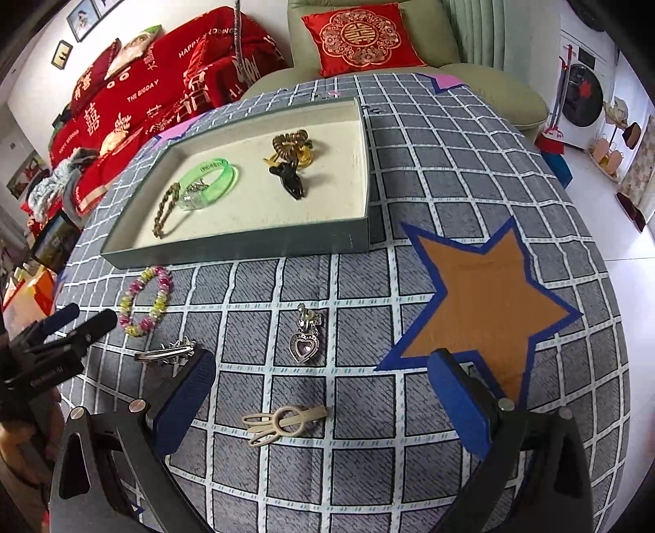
Prompt: Looking at the heart pendant, how wide is it?
Response: 18 millimeters

Prompt: Looking at this photo, what's the depth of the beige hair clip?
A) 128 millimeters
B) 200 millimeters
Response: A

Prompt: Q: distance between the heart pendant at column 303, row 345 and the beige hair clip at column 267, row 426?
A) 87 millimeters
B) 56 millimeters
Response: B

Prompt: Along the viewing direction, how far away is the heart pendant?
A) 149 millimeters
B) 73 millimeters
Response: A

